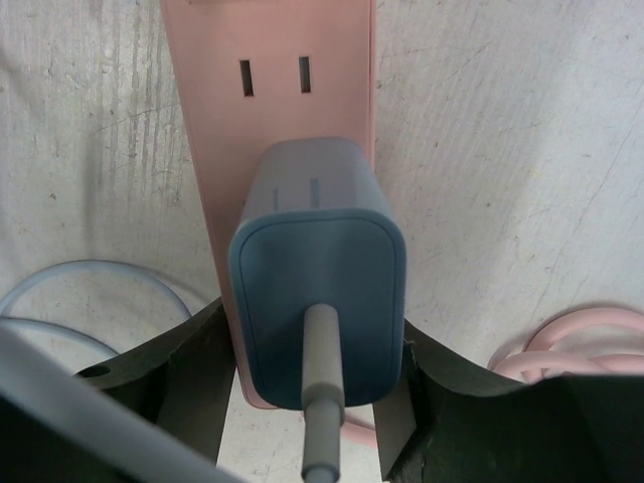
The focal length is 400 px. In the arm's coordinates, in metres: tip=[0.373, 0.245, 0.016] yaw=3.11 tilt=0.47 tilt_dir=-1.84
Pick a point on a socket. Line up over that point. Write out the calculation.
Socket: at (272, 70)
Where the gripper would land: (305, 288)
Gap right in the picture ≈ -0.008 m
Gap up in the picture ≈ 0.077 m
Picture right, in the arm's axes = (cos(yaw), sin(yaw)) = (cos(3.11), sin(3.11)) = (-1.000, 0.032)
Picture up, in the arm's axes = (-sin(yaw), cos(yaw)) = (-0.032, -1.000)
Move = gap right × picture right + gap up × picture up = -0.008 × (-1.000, 0.032) + 0.077 × (-0.032, -1.000) = (0.006, -0.077) m
Goal = tip + move = (0.373, 0.245) + (0.006, -0.077) = (0.379, 0.168) m
Distance to move = √(0.006² + (-0.077)²) = 0.077 m
Lined up to begin with (within 0.02 m)? 0.077 ≥ 0.02, so no
